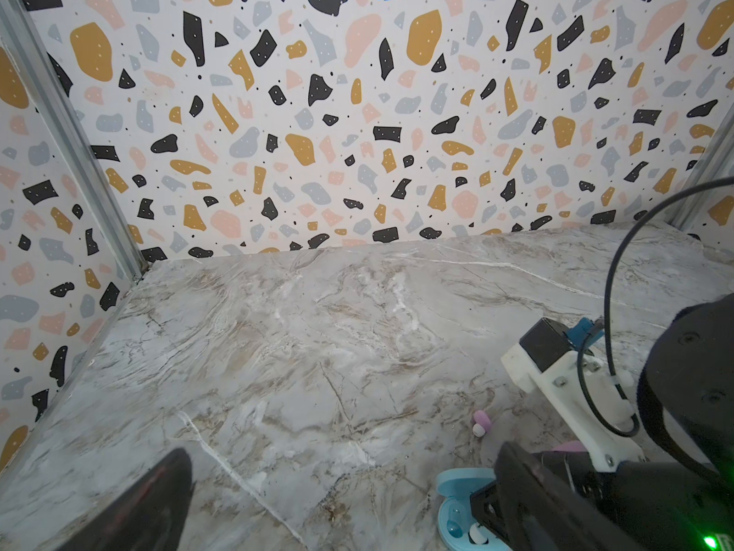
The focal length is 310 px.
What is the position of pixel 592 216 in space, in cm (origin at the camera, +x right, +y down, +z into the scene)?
(50.4, -12.2, 74.8)

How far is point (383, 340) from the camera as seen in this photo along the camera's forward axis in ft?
1.469

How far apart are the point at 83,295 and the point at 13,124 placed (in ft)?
0.800

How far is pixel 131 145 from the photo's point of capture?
504mm

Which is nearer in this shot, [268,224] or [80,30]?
[80,30]

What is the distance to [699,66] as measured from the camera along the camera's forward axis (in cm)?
61.2

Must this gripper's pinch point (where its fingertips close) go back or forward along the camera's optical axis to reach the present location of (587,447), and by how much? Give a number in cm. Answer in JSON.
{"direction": "forward", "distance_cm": 9.0}

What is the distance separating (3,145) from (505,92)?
2.501 ft

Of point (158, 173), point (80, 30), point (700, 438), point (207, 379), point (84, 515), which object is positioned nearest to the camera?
point (700, 438)

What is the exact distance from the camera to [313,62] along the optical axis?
499 mm

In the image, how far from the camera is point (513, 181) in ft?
2.200

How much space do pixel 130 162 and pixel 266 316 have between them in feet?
1.167

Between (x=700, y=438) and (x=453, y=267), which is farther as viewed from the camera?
(x=453, y=267)

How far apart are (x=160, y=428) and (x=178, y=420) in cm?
2.0

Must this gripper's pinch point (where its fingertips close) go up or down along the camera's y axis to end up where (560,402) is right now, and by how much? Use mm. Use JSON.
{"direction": "down", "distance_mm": 20}

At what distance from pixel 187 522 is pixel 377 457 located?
189 millimetres

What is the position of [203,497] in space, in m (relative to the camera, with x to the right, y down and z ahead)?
(-0.161, 0.204, 0.281)

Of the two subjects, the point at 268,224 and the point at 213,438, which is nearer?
the point at 213,438

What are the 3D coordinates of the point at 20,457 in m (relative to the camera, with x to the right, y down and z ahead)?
(-0.436, 0.213, 0.341)

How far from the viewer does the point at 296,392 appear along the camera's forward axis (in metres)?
0.376

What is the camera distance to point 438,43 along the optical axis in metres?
0.521

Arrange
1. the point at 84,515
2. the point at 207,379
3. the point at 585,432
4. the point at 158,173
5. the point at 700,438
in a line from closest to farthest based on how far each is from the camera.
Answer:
the point at 700,438 → the point at 585,432 → the point at 84,515 → the point at 207,379 → the point at 158,173

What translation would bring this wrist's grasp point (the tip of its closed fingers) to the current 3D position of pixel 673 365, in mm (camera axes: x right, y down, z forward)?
(121, -24, 31)

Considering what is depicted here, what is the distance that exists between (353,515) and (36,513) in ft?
1.011

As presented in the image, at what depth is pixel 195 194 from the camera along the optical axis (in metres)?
0.567

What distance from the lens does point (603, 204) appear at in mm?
735

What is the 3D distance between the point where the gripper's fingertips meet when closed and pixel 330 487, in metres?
0.249
